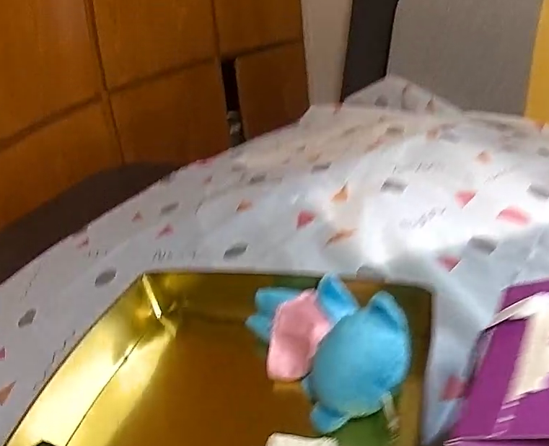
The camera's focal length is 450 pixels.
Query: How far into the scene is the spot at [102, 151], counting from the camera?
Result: 112.5 cm
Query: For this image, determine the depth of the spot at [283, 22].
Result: 147.0 cm
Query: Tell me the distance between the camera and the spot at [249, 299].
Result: 39.7 cm
